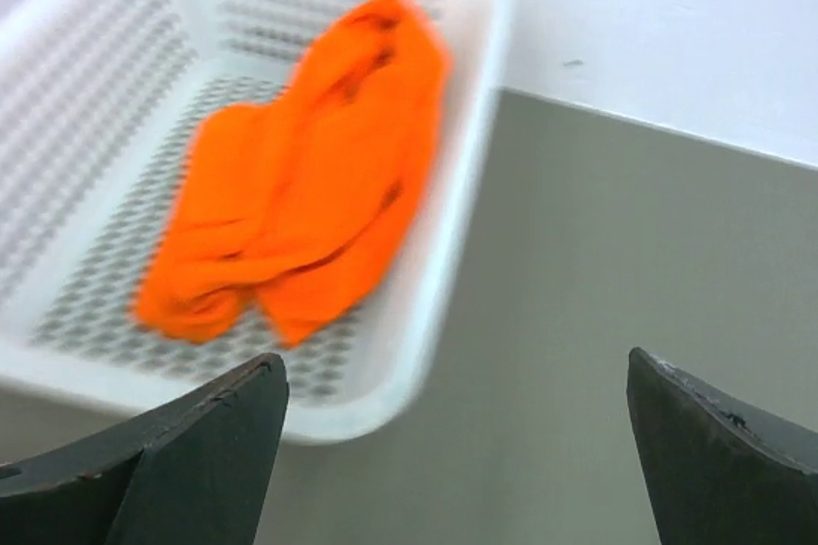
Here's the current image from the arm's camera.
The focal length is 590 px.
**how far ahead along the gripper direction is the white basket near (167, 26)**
Something like 33cm.

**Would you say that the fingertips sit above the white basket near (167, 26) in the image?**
No.

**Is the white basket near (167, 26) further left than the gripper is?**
yes

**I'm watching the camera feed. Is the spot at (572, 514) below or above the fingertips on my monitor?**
The spot at (572, 514) appears below the fingertips in the image.

